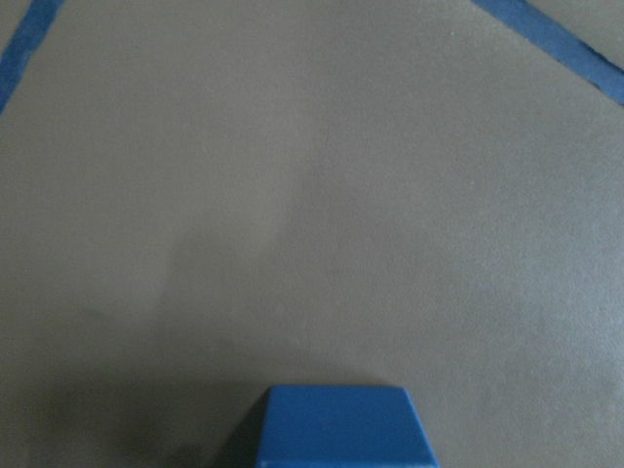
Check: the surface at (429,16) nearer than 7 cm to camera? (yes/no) No.
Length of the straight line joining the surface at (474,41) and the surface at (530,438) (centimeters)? ~14.9 cm.
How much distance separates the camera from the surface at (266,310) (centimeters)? ~16.9 cm.
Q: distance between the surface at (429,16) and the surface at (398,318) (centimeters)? ~10.8 cm.
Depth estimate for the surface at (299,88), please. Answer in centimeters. ~16.0 cm.
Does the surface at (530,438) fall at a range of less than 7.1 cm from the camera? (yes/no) No.
